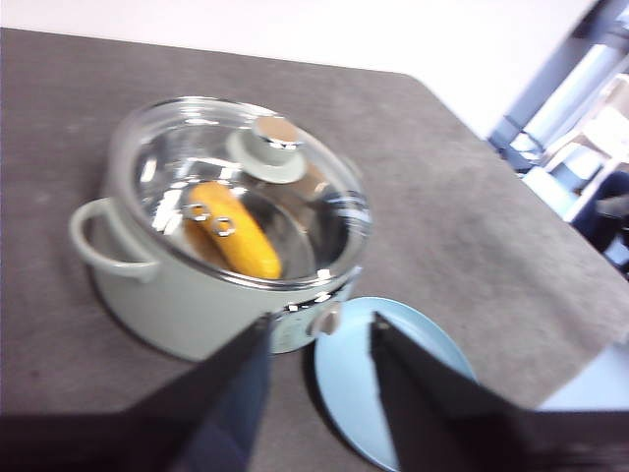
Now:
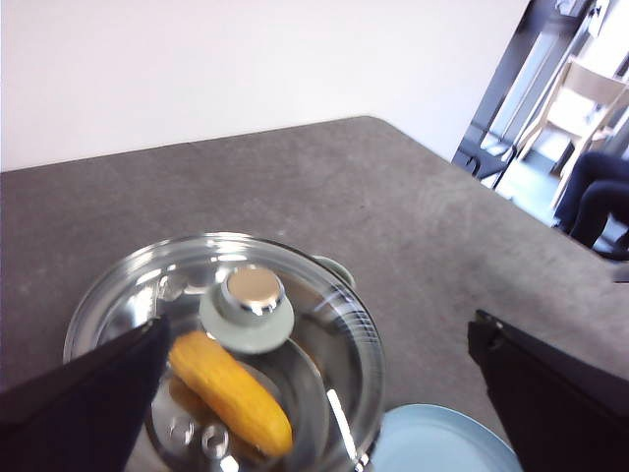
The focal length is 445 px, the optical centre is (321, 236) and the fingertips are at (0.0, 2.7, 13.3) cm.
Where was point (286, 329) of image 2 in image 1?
[294, 175]
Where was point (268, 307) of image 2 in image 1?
[286, 145]
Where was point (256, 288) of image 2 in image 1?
[279, 132]
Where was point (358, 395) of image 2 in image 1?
[342, 248]
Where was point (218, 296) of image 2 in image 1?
[247, 135]
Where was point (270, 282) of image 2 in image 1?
[292, 133]
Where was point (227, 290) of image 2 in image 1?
[256, 126]
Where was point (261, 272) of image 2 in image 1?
[286, 124]
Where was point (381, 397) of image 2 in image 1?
[361, 253]
